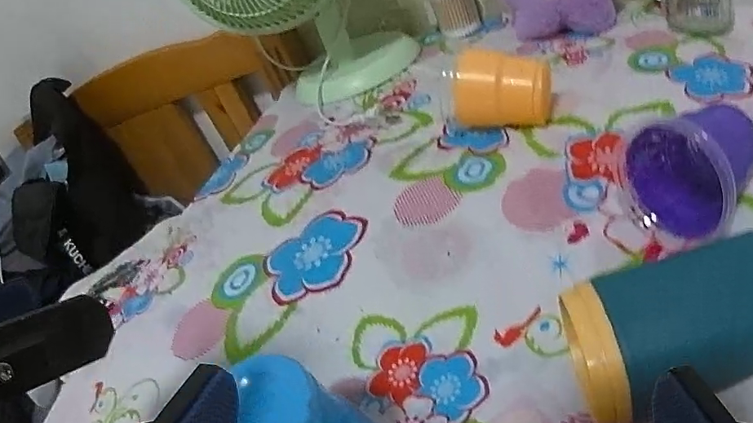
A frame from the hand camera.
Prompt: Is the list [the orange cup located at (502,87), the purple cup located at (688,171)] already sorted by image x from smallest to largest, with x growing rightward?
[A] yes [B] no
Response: [A] yes

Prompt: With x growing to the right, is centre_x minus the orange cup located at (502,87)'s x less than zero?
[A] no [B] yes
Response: [B] yes

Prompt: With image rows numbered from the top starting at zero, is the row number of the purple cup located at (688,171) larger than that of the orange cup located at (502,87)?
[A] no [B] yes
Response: [B] yes

